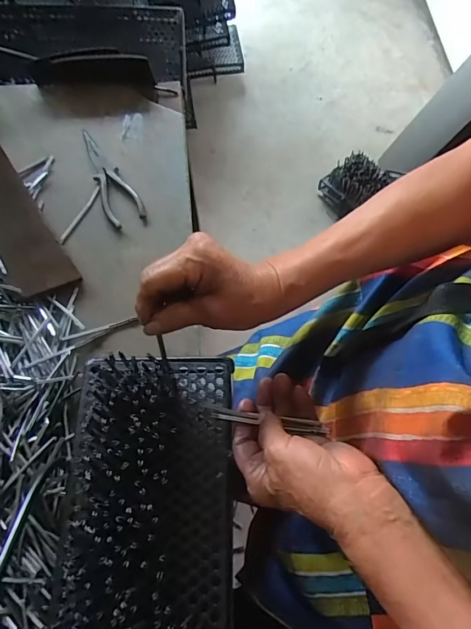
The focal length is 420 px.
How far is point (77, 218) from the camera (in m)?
0.58
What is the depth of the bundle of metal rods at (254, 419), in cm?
36.7
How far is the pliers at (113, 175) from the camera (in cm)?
60.0
